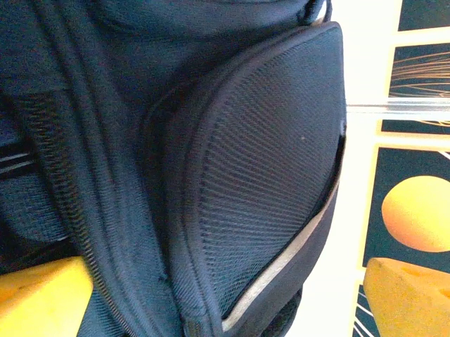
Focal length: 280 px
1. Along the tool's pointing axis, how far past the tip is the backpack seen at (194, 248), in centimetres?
0.5 cm
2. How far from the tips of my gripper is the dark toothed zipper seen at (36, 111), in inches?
2.9 in
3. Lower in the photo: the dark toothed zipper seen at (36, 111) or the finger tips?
The finger tips
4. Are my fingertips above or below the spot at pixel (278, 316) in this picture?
Above
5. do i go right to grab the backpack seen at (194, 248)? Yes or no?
No
